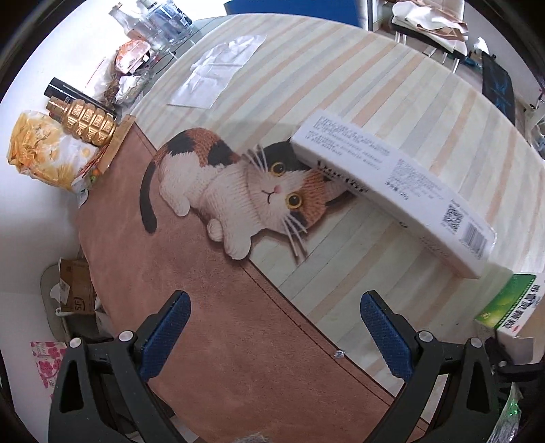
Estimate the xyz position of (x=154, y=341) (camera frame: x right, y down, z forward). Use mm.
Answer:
(-50, 45, 67)

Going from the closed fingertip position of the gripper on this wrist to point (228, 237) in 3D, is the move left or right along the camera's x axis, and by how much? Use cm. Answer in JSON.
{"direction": "left", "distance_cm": 5.0}

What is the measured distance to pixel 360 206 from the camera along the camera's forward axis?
0.594ft

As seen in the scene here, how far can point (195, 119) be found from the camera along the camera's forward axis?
26.0cm

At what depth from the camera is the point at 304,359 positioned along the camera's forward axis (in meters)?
0.18

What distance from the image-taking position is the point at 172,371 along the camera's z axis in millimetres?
220

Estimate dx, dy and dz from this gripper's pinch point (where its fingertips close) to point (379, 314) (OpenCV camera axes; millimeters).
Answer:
(51, 5, -45)

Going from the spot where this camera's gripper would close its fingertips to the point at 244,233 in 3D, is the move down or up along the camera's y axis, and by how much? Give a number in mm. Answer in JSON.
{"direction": "up", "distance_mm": 33}

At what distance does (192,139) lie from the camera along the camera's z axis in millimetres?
255

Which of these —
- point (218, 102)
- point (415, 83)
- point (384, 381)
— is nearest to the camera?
point (384, 381)

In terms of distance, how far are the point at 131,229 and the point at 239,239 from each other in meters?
0.20

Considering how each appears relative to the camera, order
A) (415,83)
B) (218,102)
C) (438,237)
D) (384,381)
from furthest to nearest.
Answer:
(218,102) > (415,83) > (384,381) > (438,237)

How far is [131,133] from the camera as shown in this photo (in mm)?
321

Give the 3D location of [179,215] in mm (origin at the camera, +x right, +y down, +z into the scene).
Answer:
(-120, -20, 242)

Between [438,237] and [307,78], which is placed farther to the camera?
[307,78]

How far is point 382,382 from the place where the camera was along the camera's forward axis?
0.15 m

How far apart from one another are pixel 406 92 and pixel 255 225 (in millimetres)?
245

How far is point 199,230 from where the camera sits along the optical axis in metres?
0.23

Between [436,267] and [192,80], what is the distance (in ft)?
1.47

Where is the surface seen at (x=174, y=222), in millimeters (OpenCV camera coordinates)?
(-128, -11, 244)

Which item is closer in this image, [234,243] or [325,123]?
[325,123]

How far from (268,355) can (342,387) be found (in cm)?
8.6

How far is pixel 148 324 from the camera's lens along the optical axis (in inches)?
2.93

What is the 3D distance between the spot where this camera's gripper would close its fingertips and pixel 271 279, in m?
0.07

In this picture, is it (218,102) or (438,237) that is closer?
(438,237)

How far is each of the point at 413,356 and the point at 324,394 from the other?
16.4 centimetres

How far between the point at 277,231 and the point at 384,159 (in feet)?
0.39
